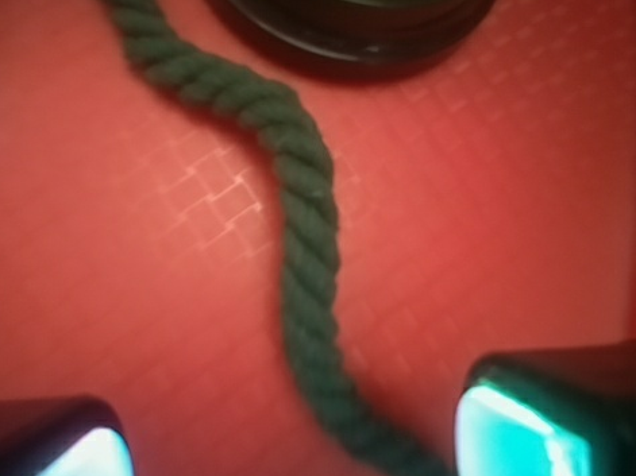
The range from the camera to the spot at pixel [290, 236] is 0.10m.
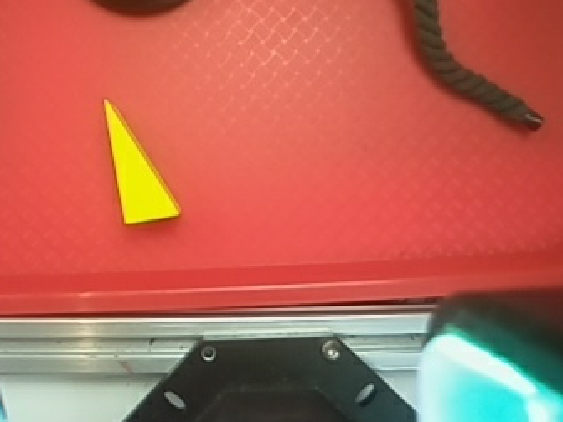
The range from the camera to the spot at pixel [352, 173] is 0.30m.
